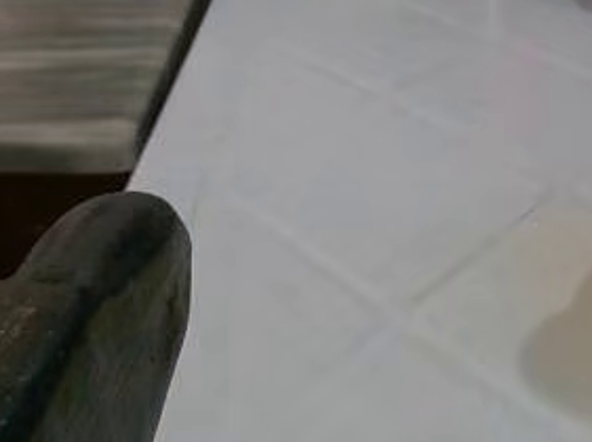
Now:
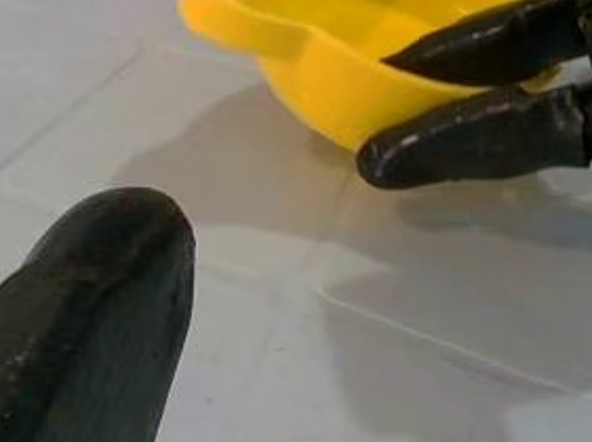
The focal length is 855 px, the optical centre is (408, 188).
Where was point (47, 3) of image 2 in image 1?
[465, 123]
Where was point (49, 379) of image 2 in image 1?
on the gripper
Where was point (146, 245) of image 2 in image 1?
on the gripper
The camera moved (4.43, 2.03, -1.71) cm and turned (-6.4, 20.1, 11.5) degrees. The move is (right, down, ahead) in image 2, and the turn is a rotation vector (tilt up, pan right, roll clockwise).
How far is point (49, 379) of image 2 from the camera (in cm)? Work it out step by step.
In image 1: it moves with the camera, so can't triangulate
Depth by eye ≈ 6.4 cm
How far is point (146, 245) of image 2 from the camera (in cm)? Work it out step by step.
In image 1: it moves with the camera, so can't triangulate
Depth by eye ≈ 8.6 cm
